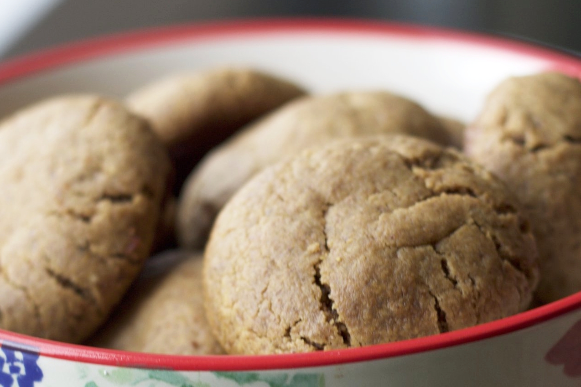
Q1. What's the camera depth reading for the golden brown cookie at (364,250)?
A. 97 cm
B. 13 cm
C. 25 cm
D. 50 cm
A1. C. 25 cm

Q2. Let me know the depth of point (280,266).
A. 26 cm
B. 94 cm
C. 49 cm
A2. A. 26 cm

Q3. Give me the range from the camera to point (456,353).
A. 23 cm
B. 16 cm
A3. A. 23 cm

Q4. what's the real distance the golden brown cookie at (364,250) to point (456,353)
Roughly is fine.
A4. 3 cm

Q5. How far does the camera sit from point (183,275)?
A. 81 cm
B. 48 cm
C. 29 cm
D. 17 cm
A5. C. 29 cm

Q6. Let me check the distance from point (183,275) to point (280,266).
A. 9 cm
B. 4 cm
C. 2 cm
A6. B. 4 cm

